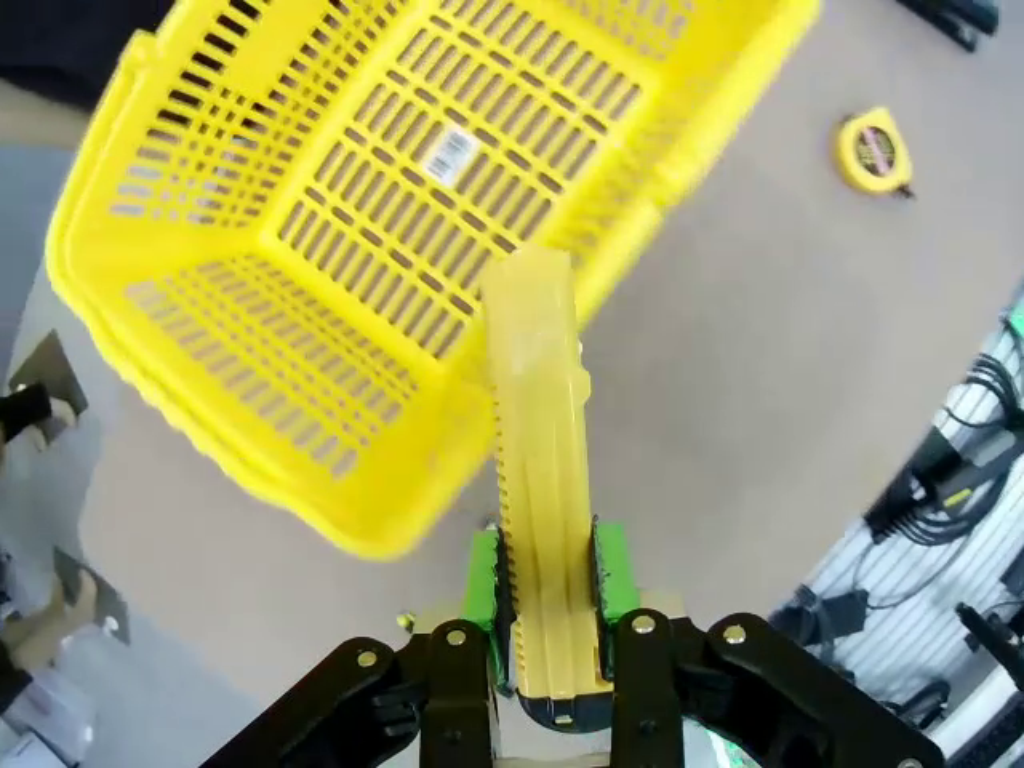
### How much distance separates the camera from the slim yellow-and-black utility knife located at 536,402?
130mm

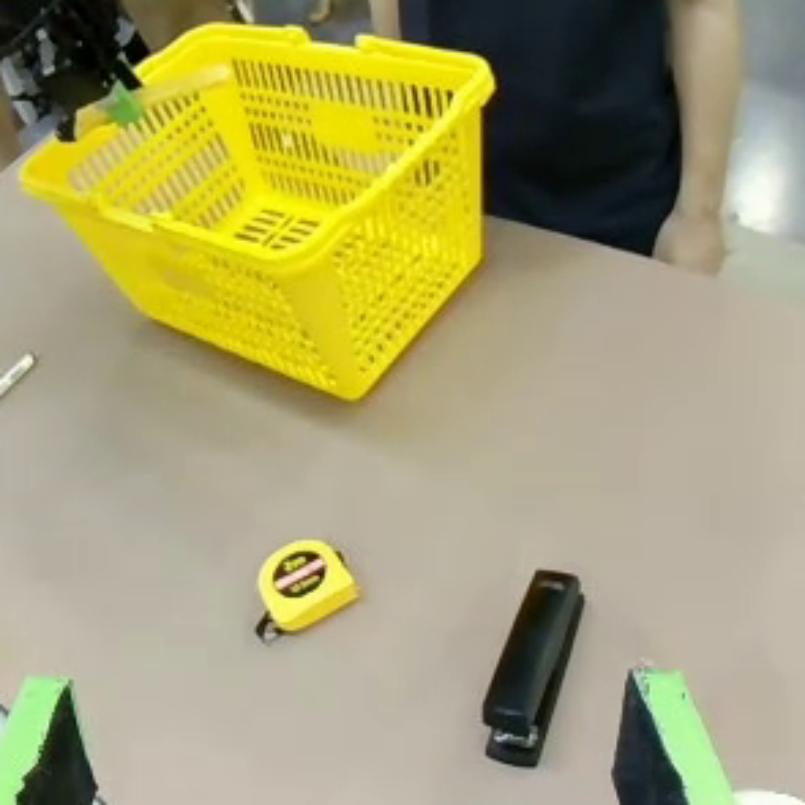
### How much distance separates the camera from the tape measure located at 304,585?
666mm

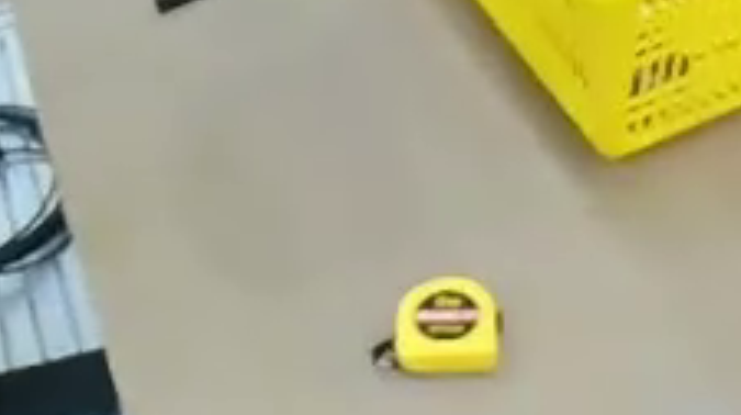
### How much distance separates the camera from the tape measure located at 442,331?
703mm

